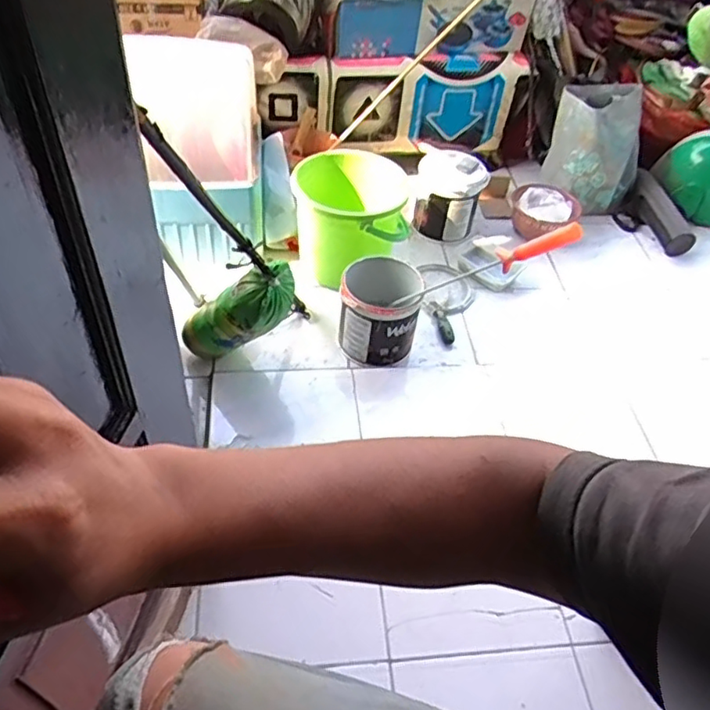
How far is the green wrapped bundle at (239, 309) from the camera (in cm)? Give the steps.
Edges: (188, 349), (292, 272)
Actual span ≈ 25.7 cm
Span in the image = √((292 - 188)² + (349 - 272)²) = 129 px
Focal length ≈ 620 px
Distance = focal length · actual span / span in the image = 620 · 25.7 / 129 = 123.5 cm
